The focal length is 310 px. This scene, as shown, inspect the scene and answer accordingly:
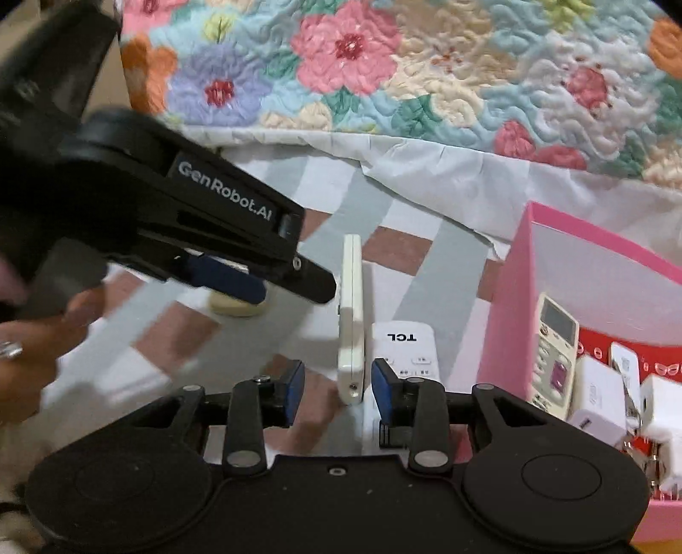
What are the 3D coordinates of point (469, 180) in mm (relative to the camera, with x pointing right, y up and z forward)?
(149, 128, 317)

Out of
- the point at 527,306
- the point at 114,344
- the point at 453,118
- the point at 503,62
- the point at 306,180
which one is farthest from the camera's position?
the point at 306,180

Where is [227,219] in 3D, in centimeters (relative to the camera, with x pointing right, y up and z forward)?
(-3.1, 2.2, 8.5)

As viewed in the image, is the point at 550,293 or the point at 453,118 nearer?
the point at 550,293

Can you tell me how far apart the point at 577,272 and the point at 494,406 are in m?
0.218

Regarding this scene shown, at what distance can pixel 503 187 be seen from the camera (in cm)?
29.6

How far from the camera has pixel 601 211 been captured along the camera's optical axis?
244 mm

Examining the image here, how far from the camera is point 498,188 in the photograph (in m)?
0.300

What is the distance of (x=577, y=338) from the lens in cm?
20.9

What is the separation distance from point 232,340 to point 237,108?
0.331 m

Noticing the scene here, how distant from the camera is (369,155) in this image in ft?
1.240

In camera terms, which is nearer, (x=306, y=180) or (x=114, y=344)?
(x=114, y=344)

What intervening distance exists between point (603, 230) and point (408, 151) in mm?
241

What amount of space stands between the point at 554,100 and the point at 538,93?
0.018 meters

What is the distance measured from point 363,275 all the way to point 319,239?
0.079 m

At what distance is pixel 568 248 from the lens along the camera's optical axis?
0.671ft

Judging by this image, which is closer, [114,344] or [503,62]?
[503,62]

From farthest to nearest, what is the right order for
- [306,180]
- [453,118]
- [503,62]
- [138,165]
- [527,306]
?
[306,180] > [453,118] > [503,62] > [527,306] > [138,165]

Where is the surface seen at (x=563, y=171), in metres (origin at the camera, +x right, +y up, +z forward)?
(0.233, 0.128, 0.247)

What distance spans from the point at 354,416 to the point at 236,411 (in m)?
0.154

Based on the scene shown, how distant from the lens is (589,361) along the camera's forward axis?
161 mm

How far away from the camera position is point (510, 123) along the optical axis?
0.256 m

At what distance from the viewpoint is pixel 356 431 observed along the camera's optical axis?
0.677 feet
